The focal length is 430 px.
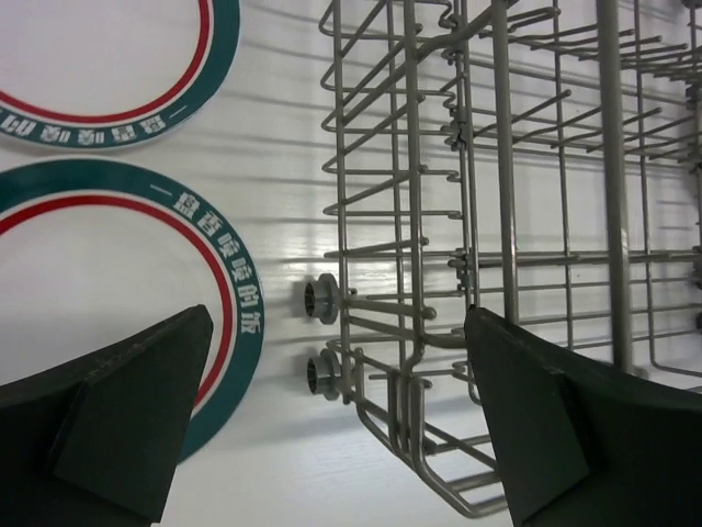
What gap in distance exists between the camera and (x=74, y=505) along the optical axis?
7.8cm

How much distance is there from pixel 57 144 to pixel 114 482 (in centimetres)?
22.5

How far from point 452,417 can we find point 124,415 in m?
0.313

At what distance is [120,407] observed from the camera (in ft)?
0.299

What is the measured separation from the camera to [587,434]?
0.238 ft

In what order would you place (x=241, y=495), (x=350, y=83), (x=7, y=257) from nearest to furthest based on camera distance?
(x=7, y=257) → (x=241, y=495) → (x=350, y=83)

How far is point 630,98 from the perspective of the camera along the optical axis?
45.0cm

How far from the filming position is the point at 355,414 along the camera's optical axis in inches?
12.93

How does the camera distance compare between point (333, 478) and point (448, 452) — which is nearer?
point (333, 478)

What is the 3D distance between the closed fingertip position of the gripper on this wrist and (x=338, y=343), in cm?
16.9

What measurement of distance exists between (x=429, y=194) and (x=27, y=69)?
28.2 centimetres

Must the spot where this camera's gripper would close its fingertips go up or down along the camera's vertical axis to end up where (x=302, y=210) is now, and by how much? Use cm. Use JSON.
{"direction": "up", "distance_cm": 5.8}

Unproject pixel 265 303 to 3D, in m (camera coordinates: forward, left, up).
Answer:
(0.303, 0.063, -0.028)

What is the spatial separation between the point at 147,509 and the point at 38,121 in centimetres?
24.2

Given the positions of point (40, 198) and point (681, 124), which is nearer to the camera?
point (40, 198)

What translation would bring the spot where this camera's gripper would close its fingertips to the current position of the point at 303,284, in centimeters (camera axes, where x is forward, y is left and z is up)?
(16.5, 3.1, 0.3)

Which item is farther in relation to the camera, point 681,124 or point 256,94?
point 681,124

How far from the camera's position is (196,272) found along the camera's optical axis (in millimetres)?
282

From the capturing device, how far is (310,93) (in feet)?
1.061

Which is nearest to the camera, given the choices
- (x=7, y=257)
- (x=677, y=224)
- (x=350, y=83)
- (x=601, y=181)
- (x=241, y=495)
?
(x=7, y=257)

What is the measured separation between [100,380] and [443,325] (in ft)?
0.990

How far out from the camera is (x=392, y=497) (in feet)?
1.105

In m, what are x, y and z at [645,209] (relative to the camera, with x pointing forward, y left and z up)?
(0.453, -0.309, 0.058)

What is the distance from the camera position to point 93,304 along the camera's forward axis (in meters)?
0.261

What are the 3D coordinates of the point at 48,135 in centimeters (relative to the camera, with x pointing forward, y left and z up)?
(24.4, 17.6, 7.4)

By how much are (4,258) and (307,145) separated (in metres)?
0.202

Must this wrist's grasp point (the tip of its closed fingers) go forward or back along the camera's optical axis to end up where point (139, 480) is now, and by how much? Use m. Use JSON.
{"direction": "back", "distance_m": 0.050}
